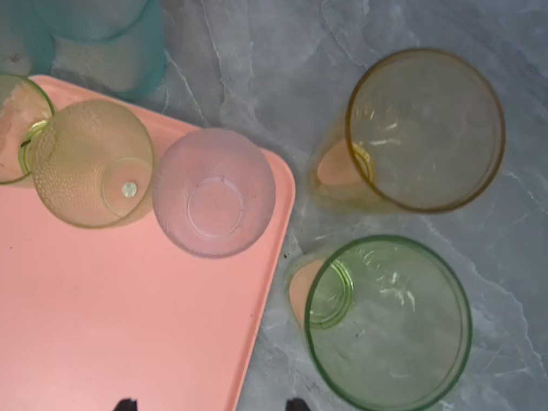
Between point (x=534, y=107) and point (x=151, y=150), the one closer to the camera is point (x=151, y=150).
The z-distance from the camera to point (x=133, y=240) is 12.0 inches.
For point (x=209, y=273) versus point (x=139, y=22), closer to the camera is point (x=139, y=22).
The scene depth at point (x=2, y=378) is 10.9 inches.
The distance from point (x=315, y=393) to point (x=133, y=240) is 7.9 inches.
